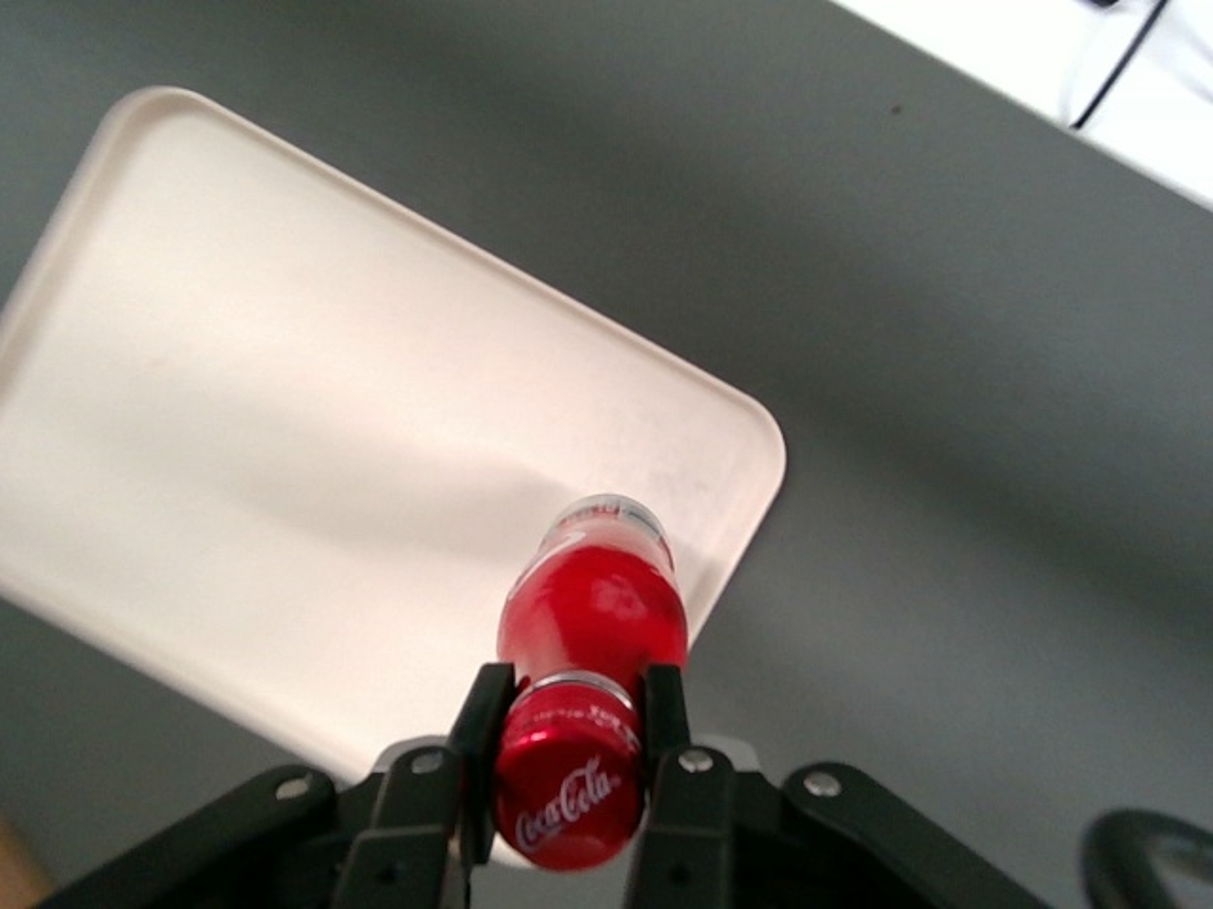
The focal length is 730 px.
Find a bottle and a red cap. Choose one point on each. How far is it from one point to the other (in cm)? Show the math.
Bottle: at (592, 614), depth ≈ 15.7 cm
Red cap: at (571, 790), depth ≈ 11.5 cm
Gap in the image plane ≈ 1.9 cm
Depth gap = 15.7 − 11.5 = 4.2 cm
Total distance = √(gap in the image plane² + depth gap²) = √(1.9² + 4.2²) = 4.6 cm
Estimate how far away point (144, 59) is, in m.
0.363
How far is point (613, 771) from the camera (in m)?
0.115
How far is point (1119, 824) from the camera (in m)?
0.383
